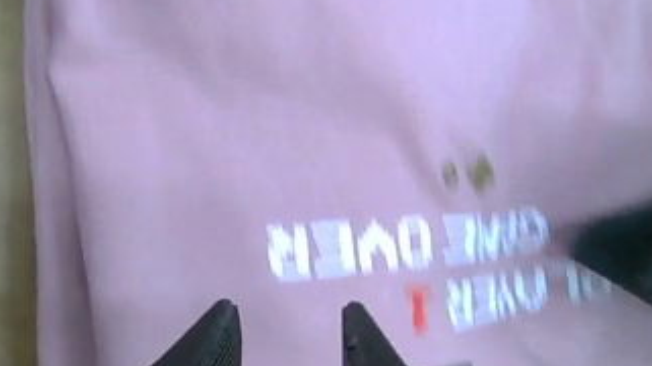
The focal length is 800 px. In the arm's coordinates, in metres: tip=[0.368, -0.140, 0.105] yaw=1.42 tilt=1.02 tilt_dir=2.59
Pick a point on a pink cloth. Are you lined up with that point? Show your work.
Pink cloth: at (295, 120)
Spot straight below the gripper: (157, 299)
Gap right in the image: about 0.041 m
Gap up in the image: about 0.049 m
Image right, in the arm's axes = (cos(yaw), sin(yaw)) = (cos(1.42), sin(1.42)) = (0.150, 0.989)
Image up, in the arm's axes = (-sin(yaw), cos(yaw)) = (-0.989, 0.150)
Move = gap right * image right + gap up * image up = 0.041 * (0.150, 0.989) + 0.049 * (-0.989, 0.150) = (-0.042, 0.048) m
Target = tip + move = (0.368, -0.140) + (-0.042, 0.048) = (0.326, -0.092) m
Length of the move = sqrt((-0.042)^2 + 0.048^2) = 0.064 m
Lined up (within 0.02 m)? 0.064 >= 0.02, so no
